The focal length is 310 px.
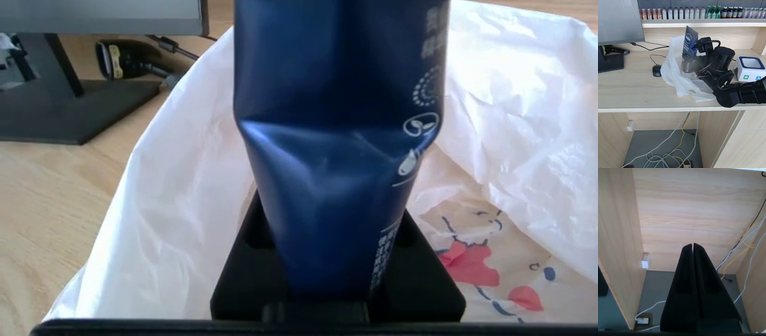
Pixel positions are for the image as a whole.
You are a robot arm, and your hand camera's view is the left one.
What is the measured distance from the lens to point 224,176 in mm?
163

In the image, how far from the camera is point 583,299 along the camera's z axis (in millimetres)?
165

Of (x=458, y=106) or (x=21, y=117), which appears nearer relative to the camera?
(x=458, y=106)

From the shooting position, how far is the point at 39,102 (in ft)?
1.39

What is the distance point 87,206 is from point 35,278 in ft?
0.23

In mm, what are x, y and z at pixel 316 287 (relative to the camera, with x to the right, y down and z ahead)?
(4, 26, 67)

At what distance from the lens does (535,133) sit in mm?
171

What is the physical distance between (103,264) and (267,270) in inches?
2.45

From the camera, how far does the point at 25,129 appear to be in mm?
359

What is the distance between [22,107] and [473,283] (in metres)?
0.54

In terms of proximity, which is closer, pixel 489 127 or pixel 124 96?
pixel 489 127

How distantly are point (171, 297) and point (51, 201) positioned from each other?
0.21 m

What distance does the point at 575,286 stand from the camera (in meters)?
0.17

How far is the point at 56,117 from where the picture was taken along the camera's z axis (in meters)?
0.38

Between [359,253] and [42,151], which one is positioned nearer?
[359,253]

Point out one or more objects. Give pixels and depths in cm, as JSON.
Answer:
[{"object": "tube", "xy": [341, 140], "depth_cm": 5.2}]

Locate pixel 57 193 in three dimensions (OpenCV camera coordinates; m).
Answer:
(-0.211, 0.021, 0.270)

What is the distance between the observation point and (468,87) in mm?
174
